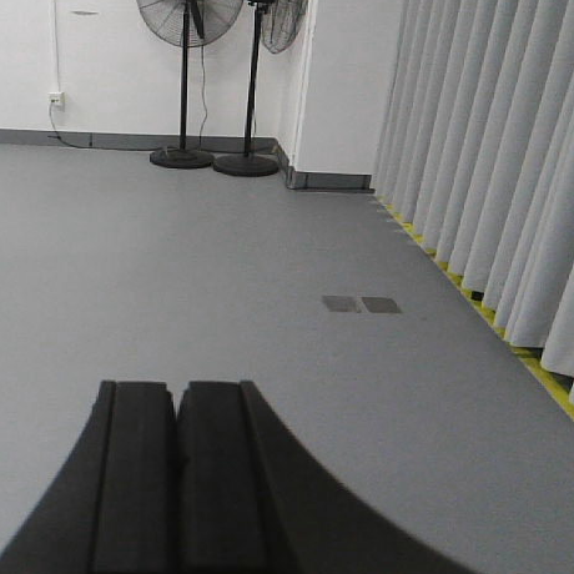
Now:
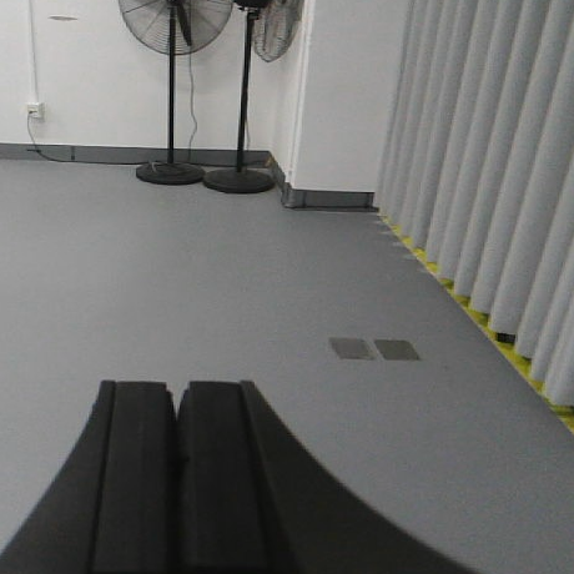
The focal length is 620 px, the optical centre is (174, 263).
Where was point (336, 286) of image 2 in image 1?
[331, 254]
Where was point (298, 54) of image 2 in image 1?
[303, 46]
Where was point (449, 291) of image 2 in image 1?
[432, 258]
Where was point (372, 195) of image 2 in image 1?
[369, 177]
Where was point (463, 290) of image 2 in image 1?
[443, 256]
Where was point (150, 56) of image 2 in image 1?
[165, 49]
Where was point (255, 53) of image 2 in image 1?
[263, 45]
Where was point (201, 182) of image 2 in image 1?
[211, 166]
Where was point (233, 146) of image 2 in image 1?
[241, 133]
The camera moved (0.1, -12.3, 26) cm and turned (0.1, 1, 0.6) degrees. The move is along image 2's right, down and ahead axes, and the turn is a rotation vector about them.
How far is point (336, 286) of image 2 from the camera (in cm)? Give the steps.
Match in image 1: (331, 254)
Lens distortion: small
Without the rotation = (331, 254) rotated by (-0.1, -1, -0.6) degrees = (319, 254)
Parallax in y = 254 - 286 = -32 px
Pixels from centre = 254 - 263 = -9 px
Depth = (focal length * move down - pixels from centre * move ahead) / parallax = (620 * (-12.3) - (-9) * 26) / (-32) = (-7626 - (-234)) / (-32) = -7392 / (-32) = 231.0 cm
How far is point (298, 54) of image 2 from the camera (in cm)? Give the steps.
Match in image 1: (303, 46)
Lens distortion: small
Without the rotation = (303, 46) rotated by (-0.1, -1, -0.6) degrees = (289, 47)
Parallax in x = 289 - 298 = -9 px, too small to triangulate
Estimated depth: about 298.3 cm
